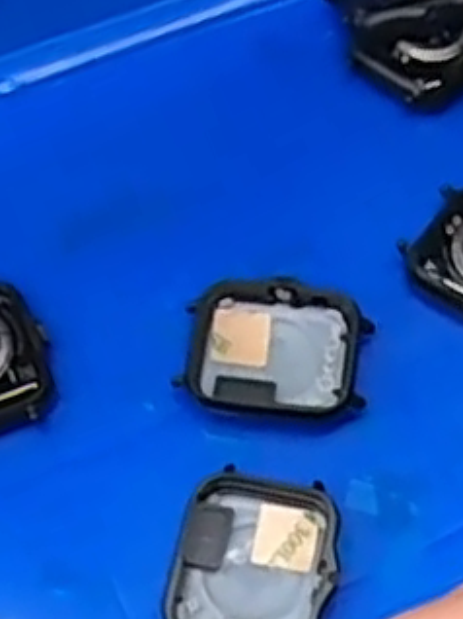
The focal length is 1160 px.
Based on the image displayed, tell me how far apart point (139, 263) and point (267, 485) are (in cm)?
8.1

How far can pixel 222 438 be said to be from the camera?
29.1cm

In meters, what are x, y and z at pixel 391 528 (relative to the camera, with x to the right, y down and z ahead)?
(0.039, 0.054, 0.281)

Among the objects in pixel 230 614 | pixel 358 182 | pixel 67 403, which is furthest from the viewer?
pixel 358 182

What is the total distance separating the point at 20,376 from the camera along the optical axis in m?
0.297

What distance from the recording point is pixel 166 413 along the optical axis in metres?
0.297

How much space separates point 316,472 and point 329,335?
0.122 ft

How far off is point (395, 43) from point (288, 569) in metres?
0.161

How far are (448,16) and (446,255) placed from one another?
8.0 centimetres

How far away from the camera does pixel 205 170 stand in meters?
0.348

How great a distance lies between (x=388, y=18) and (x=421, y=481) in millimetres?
139

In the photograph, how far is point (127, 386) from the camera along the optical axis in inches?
11.93

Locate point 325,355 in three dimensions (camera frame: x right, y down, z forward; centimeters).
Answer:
(2.4, 1.2, 30.0)

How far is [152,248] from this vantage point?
0.333m

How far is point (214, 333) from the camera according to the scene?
305 millimetres

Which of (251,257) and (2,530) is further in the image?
(251,257)

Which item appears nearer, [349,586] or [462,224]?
[349,586]

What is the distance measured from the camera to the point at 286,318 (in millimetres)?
309

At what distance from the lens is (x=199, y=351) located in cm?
29.8

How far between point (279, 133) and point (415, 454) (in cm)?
11.2

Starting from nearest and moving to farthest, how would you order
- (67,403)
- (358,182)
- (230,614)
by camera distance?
(230,614)
(67,403)
(358,182)

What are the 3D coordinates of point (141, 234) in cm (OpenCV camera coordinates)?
(-2.5, -2.1, 33.6)
